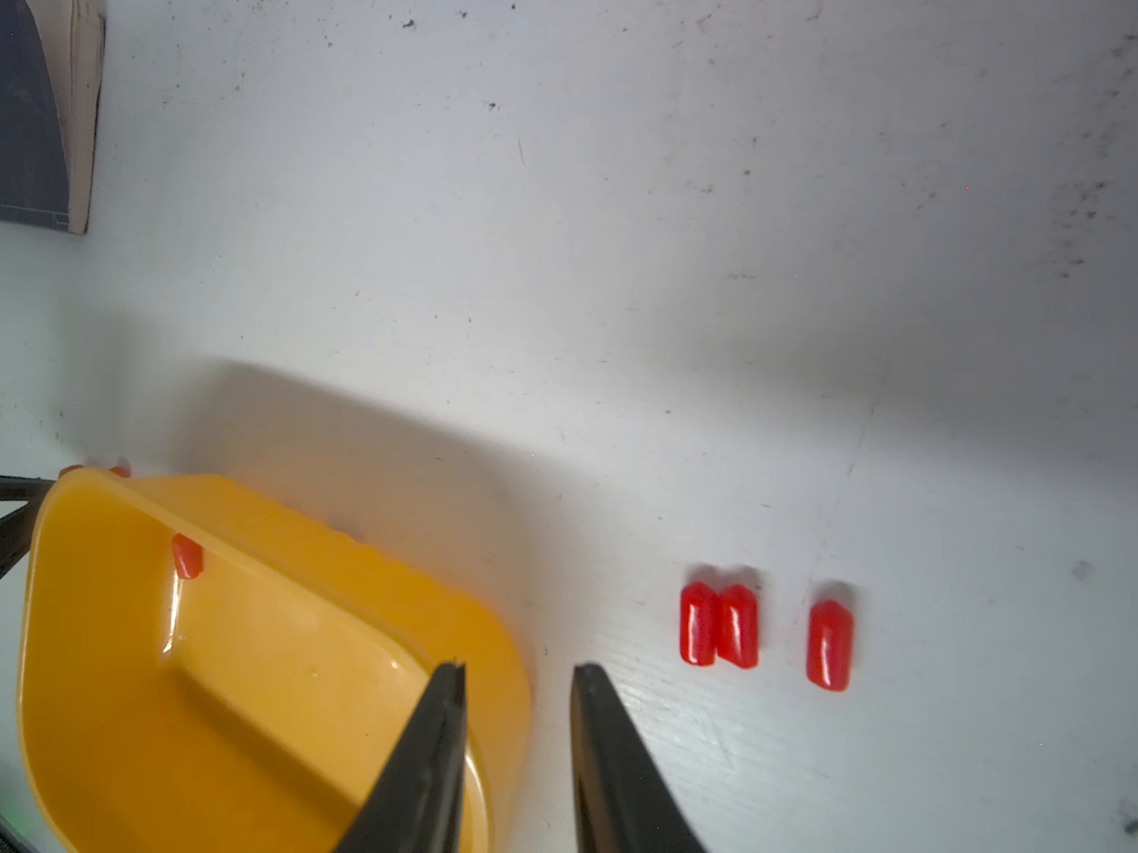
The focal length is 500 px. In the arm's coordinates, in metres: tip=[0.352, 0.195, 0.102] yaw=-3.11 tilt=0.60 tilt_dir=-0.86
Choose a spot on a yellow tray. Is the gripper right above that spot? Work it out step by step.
Yellow tray: at (218, 698)
Going straight down, the gripper lands at: (613, 555)
Gap right in the image ≈ -0.214 m
Gap up in the image ≈ -0.098 m
Image right, in the arm's axes = (cos(yaw), sin(yaw)) = (cos(-3.11), sin(-3.11)) = (-1.000, -0.032)
Image up, in the arm's axes = (-sin(yaw), cos(yaw)) = (0.032, -1.000)
Move = gap right × image right + gap up × image up = -0.214 × (-1.000, -0.032) + (-0.098) × (0.032, -1.000) = (0.211, 0.105) m
New position = tip + move = (0.352, 0.195) + (0.211, 0.105) = (0.563, 0.300) m
Distance to move = √(0.211² + 0.105²) = 0.236 m
Lined up (within 0.02 m)? 0.236 ≥ 0.02, so no
